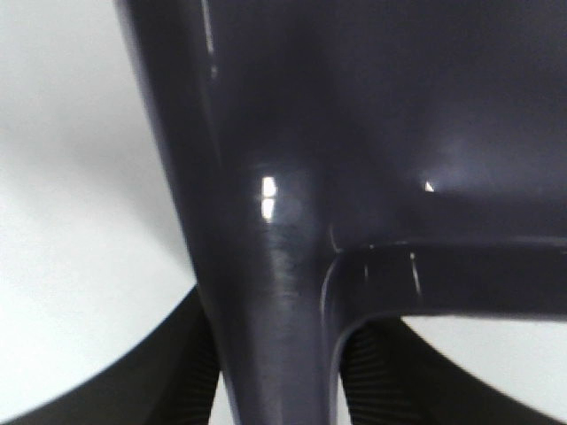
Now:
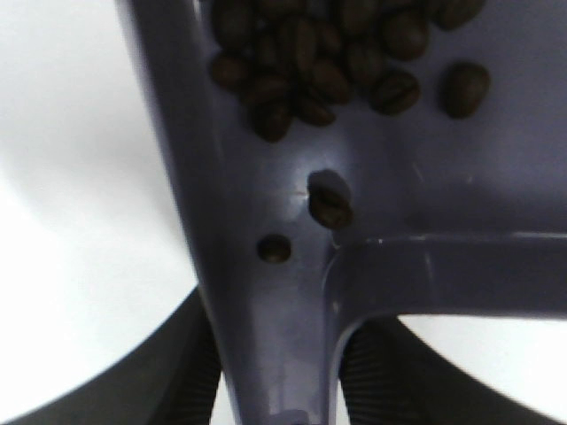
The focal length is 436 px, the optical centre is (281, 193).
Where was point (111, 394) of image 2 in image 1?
on the gripper
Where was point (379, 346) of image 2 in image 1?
on the gripper
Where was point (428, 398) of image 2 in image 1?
on the gripper
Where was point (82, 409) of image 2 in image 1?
on the gripper
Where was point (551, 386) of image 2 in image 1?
out of view
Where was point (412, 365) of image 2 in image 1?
on the gripper
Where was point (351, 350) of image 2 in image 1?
on the gripper
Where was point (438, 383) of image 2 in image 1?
on the gripper
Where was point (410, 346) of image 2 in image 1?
on the gripper
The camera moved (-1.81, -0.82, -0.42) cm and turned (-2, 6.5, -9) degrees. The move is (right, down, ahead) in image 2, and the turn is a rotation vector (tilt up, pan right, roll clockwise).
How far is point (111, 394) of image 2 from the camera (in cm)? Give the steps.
Same point in image 1: it moves with the camera, so can't triangulate
Estimated depth ≈ 6.6 cm
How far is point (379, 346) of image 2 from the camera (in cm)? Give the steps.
Same point in image 1: it moves with the camera, so can't triangulate
Estimated depth ≈ 8.4 cm
